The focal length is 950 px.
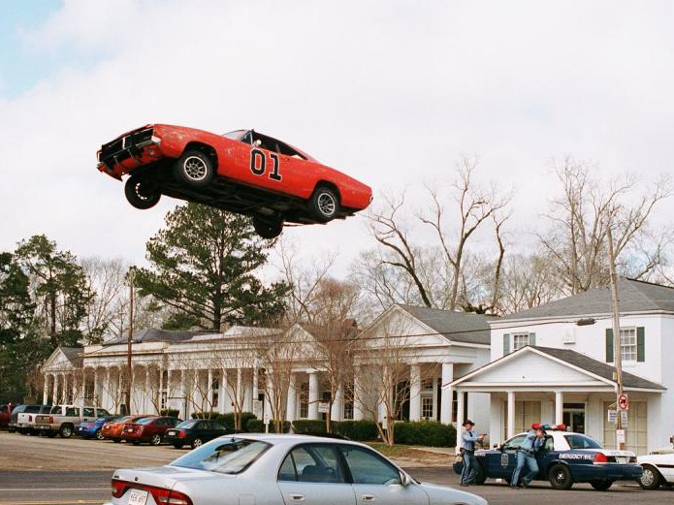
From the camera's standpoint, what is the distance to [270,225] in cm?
1703

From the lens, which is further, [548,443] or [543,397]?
[543,397]

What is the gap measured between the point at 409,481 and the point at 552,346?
34332 mm

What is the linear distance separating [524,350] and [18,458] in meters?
20.8

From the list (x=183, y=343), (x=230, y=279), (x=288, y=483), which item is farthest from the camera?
(x=230, y=279)

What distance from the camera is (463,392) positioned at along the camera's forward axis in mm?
44480

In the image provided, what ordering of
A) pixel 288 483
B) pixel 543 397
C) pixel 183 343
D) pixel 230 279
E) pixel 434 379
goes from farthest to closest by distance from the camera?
pixel 230 279
pixel 183 343
pixel 434 379
pixel 543 397
pixel 288 483

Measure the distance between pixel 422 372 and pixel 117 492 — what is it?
136 feet

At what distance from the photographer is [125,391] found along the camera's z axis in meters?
66.3

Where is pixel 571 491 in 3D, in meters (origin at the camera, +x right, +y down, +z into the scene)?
(5.74, 5.86, 23.28)

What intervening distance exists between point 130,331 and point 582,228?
108 feet

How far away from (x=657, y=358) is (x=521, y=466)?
17.4 meters

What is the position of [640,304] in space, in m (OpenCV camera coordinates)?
(12.81, 2.21, 40.17)

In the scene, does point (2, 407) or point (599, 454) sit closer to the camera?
point (599, 454)

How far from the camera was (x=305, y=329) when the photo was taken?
1923 inches

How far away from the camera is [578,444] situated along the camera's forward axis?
2456 cm

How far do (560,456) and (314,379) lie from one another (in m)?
30.7

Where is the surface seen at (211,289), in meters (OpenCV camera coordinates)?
(-10.24, 3.02, 78.19)

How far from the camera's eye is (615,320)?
33787mm

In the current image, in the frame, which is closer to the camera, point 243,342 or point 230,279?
point 243,342

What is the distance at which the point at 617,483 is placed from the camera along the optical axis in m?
28.5

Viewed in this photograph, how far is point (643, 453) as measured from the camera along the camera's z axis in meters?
38.9

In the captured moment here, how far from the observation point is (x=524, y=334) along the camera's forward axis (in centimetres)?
4510
